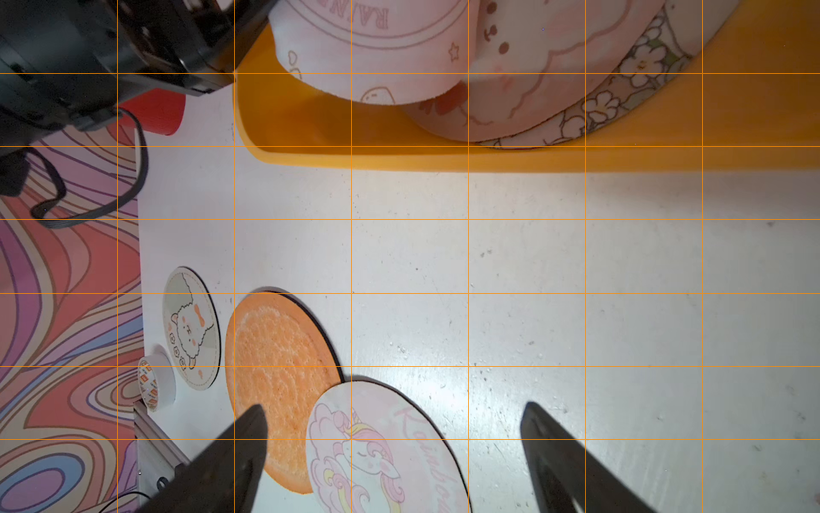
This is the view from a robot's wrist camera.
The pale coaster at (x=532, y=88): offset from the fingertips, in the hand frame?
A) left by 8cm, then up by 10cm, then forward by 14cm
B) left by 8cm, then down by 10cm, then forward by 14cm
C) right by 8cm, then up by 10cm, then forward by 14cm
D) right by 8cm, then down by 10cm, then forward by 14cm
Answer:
C
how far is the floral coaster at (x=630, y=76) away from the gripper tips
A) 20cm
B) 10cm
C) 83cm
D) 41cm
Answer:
A
